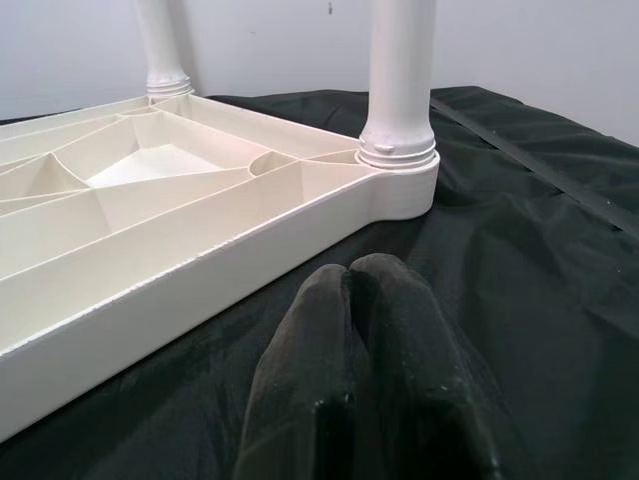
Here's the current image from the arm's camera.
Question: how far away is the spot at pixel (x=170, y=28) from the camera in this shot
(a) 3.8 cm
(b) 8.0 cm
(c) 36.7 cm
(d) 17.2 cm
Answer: (c) 36.7 cm

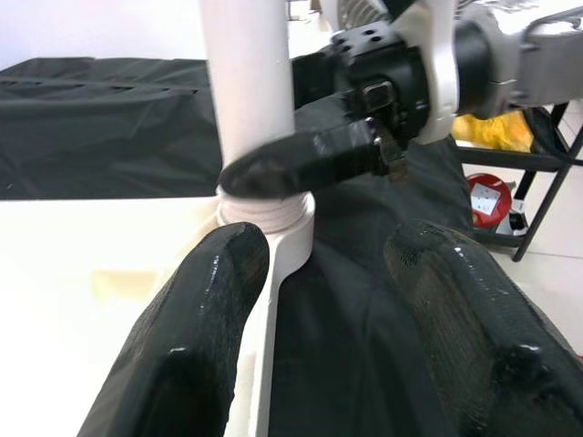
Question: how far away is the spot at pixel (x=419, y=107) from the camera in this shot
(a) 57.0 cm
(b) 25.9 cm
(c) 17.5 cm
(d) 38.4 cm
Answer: (c) 17.5 cm

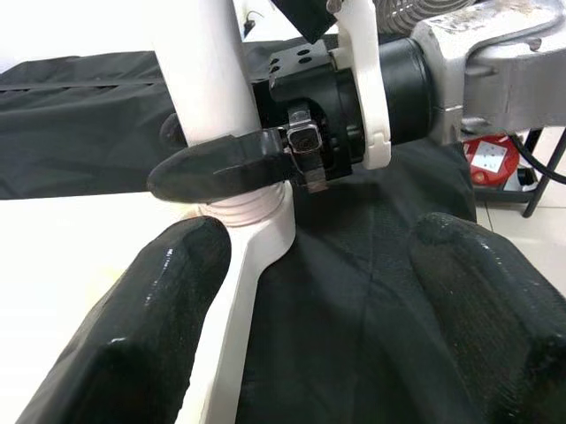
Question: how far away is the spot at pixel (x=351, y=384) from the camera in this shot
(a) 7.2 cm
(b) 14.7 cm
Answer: (b) 14.7 cm

